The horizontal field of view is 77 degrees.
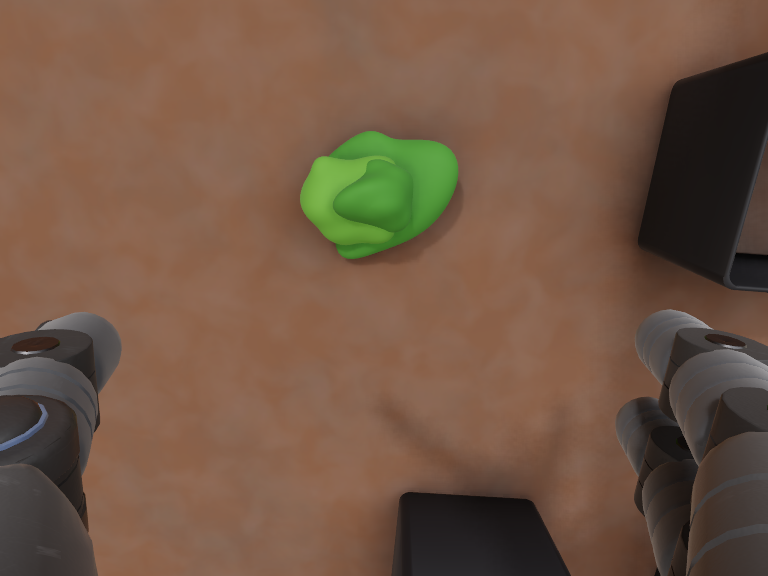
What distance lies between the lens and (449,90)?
16.54 inches

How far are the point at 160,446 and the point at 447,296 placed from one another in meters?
0.346

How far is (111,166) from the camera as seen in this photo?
0.434m

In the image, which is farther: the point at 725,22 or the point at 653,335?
the point at 725,22

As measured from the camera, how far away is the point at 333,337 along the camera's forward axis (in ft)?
1.582

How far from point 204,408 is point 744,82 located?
541 mm

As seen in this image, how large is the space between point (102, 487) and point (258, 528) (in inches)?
6.95

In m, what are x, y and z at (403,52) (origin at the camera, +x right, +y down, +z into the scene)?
(0.017, -0.203, 0.412)

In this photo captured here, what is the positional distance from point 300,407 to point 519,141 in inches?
13.40

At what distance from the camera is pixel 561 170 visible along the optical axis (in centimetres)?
44.0

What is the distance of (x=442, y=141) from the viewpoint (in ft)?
1.417

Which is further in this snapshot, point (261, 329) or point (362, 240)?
point (261, 329)

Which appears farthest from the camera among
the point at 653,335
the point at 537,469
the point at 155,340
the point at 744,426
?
the point at 537,469

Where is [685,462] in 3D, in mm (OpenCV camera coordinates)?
(76, 44, 121)

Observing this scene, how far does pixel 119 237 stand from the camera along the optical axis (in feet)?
1.483

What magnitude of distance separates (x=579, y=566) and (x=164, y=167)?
62.7 centimetres

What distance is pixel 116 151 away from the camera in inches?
16.97

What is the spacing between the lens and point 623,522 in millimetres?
548

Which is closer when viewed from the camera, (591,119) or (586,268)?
(591,119)

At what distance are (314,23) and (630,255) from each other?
14.12 inches

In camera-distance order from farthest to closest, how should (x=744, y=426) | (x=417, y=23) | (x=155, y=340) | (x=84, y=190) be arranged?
(x=155, y=340), (x=84, y=190), (x=417, y=23), (x=744, y=426)

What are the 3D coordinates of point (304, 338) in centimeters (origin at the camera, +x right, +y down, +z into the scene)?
(-8.0, 5.1, 48.2)

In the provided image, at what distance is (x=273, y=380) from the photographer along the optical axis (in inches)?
19.46
